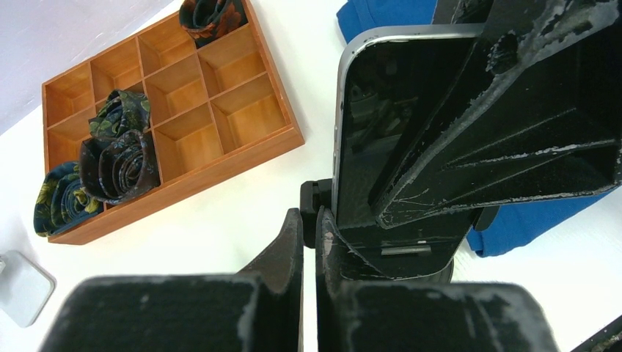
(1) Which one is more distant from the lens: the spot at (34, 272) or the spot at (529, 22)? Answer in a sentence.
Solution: Ranking the spot at (34, 272) and the spot at (529, 22) by depth, the farther comes out as the spot at (34, 272).
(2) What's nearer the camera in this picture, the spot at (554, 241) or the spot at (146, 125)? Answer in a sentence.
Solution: For the spot at (554, 241) versus the spot at (146, 125), closer to the camera is the spot at (554, 241).
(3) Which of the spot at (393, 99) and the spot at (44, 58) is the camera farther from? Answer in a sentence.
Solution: Of the spot at (393, 99) and the spot at (44, 58), the camera is farther from the spot at (44, 58).
